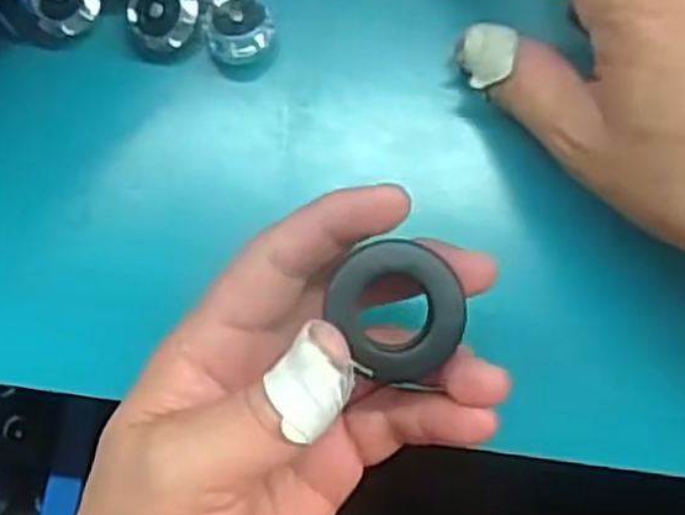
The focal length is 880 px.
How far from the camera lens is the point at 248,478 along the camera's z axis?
22.5cm

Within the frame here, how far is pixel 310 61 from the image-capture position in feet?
1.054

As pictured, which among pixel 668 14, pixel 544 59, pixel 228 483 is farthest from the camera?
pixel 544 59

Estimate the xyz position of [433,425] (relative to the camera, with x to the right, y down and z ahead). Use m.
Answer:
(0.025, 0.047, 0.248)

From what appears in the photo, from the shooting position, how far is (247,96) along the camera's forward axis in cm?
32.1

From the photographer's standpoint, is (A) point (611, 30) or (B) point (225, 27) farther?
(B) point (225, 27)

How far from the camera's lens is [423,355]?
238 millimetres

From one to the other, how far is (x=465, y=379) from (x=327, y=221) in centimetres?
5.6

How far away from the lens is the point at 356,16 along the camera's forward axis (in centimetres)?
32.4

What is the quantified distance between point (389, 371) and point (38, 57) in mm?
186

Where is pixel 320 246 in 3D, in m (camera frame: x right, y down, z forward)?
(-0.006, -0.003, 0.238)

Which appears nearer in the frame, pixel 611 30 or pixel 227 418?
pixel 227 418

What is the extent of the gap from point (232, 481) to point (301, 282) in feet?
0.193

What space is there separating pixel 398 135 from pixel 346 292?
0.093m

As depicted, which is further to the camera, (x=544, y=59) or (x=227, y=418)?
(x=544, y=59)

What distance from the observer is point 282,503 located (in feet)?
0.840

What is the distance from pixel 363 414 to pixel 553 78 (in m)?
0.118

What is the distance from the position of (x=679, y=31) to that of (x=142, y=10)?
171 millimetres

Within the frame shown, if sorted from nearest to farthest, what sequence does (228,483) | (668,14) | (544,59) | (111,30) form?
(228,483), (668,14), (544,59), (111,30)

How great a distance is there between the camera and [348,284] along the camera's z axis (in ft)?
0.776

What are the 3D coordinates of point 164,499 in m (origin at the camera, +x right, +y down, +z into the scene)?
(-0.045, 0.061, 0.217)

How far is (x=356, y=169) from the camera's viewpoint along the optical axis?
30.9 centimetres

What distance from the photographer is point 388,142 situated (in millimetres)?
311
